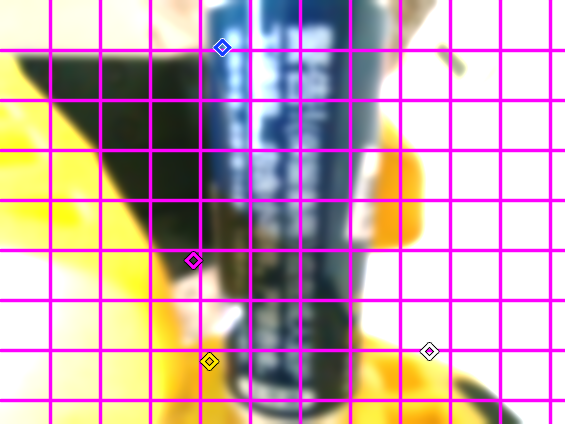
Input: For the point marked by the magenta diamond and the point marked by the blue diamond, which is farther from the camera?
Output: the point marked by the magenta diamond
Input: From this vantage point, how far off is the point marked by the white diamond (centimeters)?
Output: 34.8 centimeters
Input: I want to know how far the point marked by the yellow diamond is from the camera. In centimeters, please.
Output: 7.3 centimeters
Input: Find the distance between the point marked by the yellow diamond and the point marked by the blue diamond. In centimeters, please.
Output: 6.0 centimeters
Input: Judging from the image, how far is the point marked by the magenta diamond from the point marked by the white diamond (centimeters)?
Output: 31.8 centimeters
